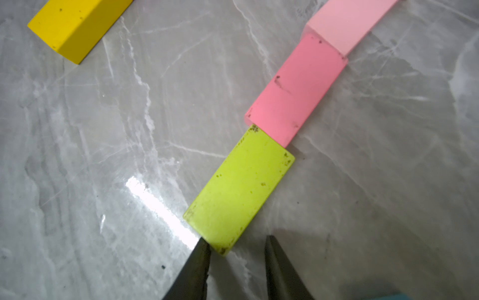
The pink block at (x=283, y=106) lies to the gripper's right.
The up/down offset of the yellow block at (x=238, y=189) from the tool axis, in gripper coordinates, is 31 mm up.
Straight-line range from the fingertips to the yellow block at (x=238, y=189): 32 mm.
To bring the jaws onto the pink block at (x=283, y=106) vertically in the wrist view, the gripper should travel 66 mm up.
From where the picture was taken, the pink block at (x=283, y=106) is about 93 mm away.
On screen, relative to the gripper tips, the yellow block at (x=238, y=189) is higher.
